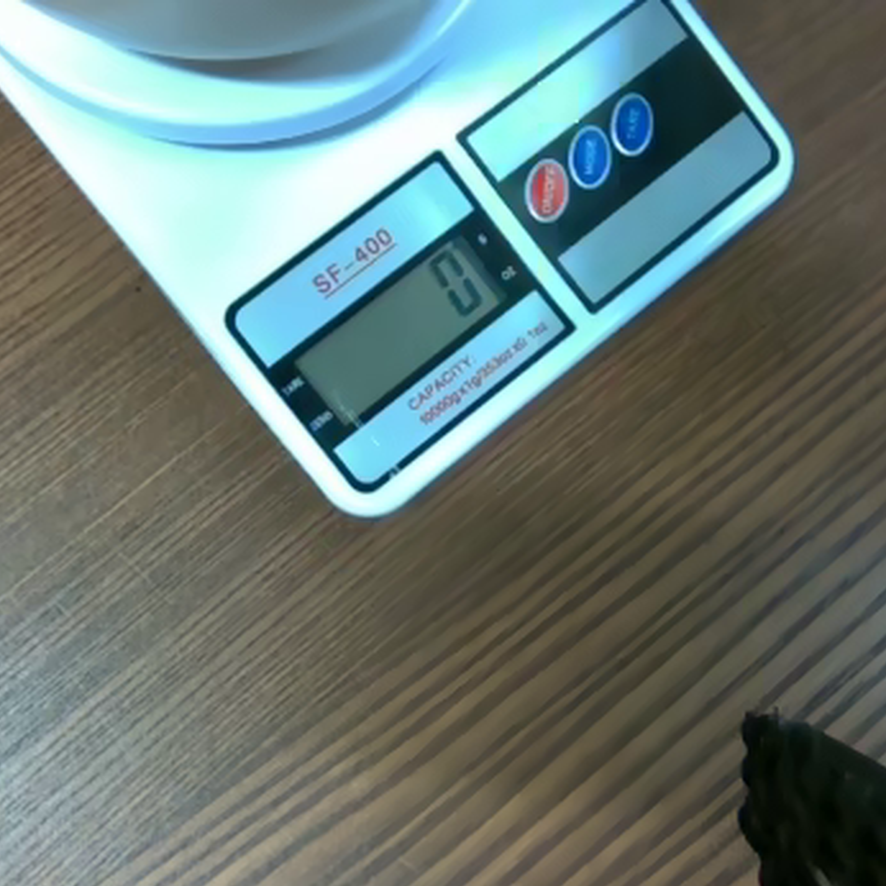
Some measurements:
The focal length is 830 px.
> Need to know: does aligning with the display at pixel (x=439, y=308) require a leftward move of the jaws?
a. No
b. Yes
a. No
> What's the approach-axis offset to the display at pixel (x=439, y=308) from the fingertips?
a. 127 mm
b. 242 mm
a. 127 mm
